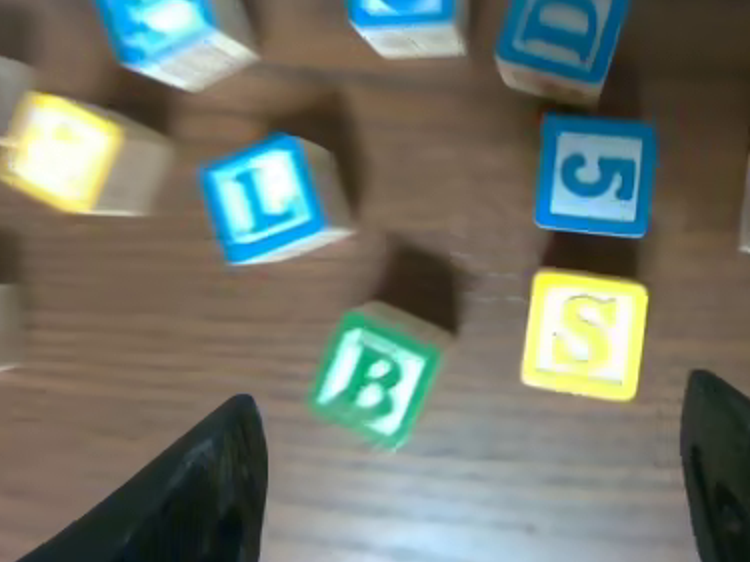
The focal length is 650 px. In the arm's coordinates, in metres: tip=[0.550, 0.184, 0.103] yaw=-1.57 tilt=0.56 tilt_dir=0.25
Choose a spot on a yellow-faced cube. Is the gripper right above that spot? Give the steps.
Yellow-faced cube: pixel (587, 325)
Where the gripper would land: (507, 354)
Gap right in the picture ≈ 0.023 m
Gap up in the picture ≈ 0.012 m
Picture right, in the arm's axes = (cos(yaw), sin(yaw)) = (cos(-1.57), sin(-1.57)) = (0.001, -1.000)
Picture up, in the arm's axes = (-sin(yaw), cos(yaw)) = (1.000, 0.001)
Move = gap right · picture right + gap up · picture up = 0.023 · (0.001, -1.000) + 0.012 · (1.000, 0.001) = (0.012, -0.023) m
Target = tip + move = (0.550, 0.184) + (0.012, -0.023) = (0.562, 0.161) m
Length of the move = √(0.012² + (-0.023)²) = 0.026 m
Lined up (within 0.02 m)? 0.026 ≥ 0.02, so no
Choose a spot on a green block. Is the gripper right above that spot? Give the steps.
Green block: pixel (377, 371)
Where the gripper would land: (507, 354)
Gap right in the picture ≈ -0.033 m
Gap up in the picture ≈ -0.002 m
Picture right, in the arm's axes = (cos(yaw), sin(yaw)) = (cos(-1.57), sin(-1.57)) = (0.001, -1.000)
Picture up, in the arm's axes = (-sin(yaw), cos(yaw)) = (1.000, 0.001)
Move = gap right · picture right + gap up · picture up = -0.033 · (0.001, -1.000) + (-0.002) · (1.000, 0.001) = (-0.002, 0.033) m
Target = tip + move = (0.550, 0.184) + (-0.002, 0.033) = (0.548, 0.217) m
Length of the move = √((-0.002)² + 0.033²) = 0.033 m
Lined up (within 0.02 m)? 0.033 ≥ 0.02, so no
